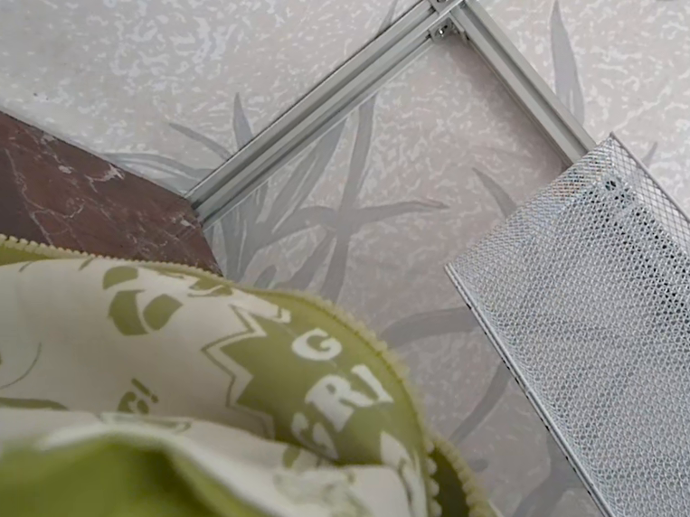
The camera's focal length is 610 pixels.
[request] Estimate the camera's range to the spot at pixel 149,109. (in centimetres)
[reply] 61.2 cm
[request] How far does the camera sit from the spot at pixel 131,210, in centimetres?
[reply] 56.1 cm
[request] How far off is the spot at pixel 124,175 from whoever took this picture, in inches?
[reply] 23.1 in
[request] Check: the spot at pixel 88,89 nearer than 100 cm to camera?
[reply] Yes
